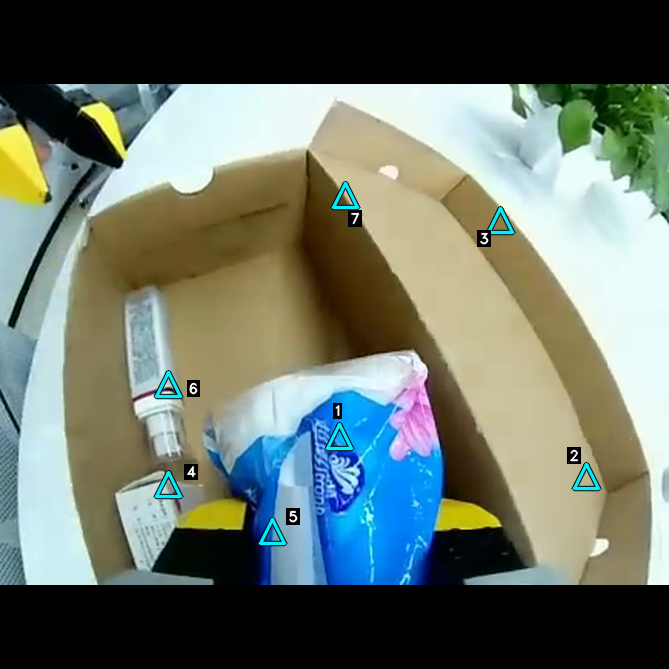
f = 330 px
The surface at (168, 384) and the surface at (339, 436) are 13.0 cm apart.
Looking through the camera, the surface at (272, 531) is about 7.1 cm away.
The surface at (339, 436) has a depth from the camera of 8.3 cm.
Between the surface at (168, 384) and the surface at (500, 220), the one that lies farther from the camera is the surface at (500, 220).
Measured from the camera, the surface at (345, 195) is 16.3 cm away.
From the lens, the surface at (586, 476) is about 14.4 cm away.
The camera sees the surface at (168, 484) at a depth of 11.4 cm.
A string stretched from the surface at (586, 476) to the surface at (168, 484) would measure 23.4 cm.
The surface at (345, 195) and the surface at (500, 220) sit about 14.9 cm from each other.
